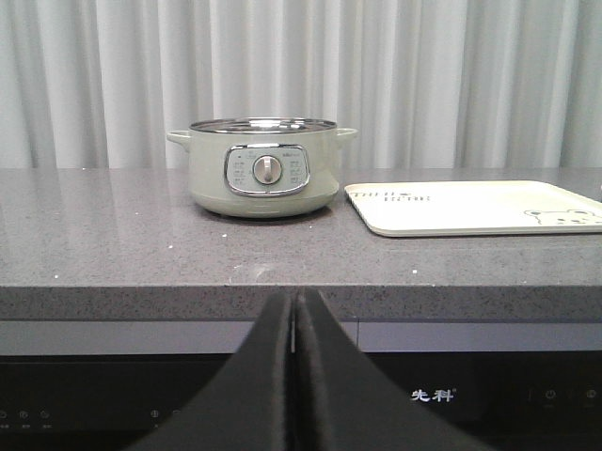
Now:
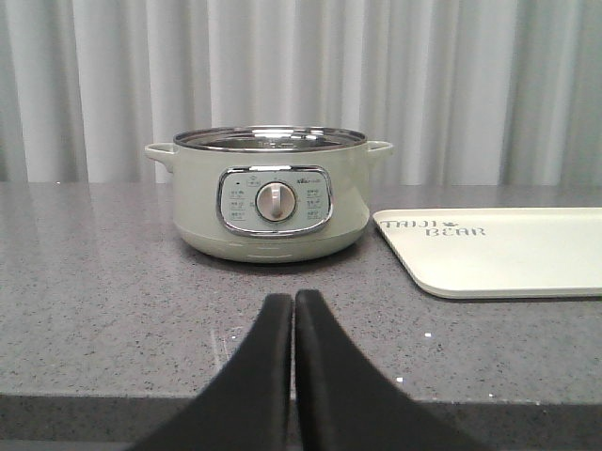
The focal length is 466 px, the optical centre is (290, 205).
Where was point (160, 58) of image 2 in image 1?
[170, 63]
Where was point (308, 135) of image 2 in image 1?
[292, 125]
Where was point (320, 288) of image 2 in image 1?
[300, 233]
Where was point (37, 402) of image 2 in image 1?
[112, 291]
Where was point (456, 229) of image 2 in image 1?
[408, 197]
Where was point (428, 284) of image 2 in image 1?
[376, 227]
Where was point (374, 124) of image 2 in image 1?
[351, 117]
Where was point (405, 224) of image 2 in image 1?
[370, 194]
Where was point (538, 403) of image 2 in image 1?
[433, 285]
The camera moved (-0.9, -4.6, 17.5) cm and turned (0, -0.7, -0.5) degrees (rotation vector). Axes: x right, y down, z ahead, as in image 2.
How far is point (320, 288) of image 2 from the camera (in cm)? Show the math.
In image 1: (300, 233)
Lens distortion: small
With the camera's turn undone = (300, 233) rotated by (0, 0.7, 0.5) degrees = (305, 233)
Parallax in y = 233 - 288 = -55 px
Pixels from centre = 233 - 205 = 28 px
Depth = (focal length * move down - pixels from centre * move ahead) / parallax = (466 * (-4.6) - 28 * 17.5) / (-55) = (-2143.6 - 490) / (-55) = -2633.6 / (-55) = 47.9 cm
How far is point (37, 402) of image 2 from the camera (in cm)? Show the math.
In image 1: (112, 291)
Lens distortion: small
With the camera's turn undone = (112, 291) rotated by (0, 0.7, 0.5) degrees = (118, 289)
Parallax in y = 289 - 402 = -113 px
Pixels from centre = 289 - 205 = 84 px
Depth = (focal length * move down - pixels from centre * move ahead) / parallax = (466 * (-4.6) - 84 * 17.5) / (-113) = (-2143.6 - 1470) / (-113) = -3613.6 / (-113) = 32.0 cm
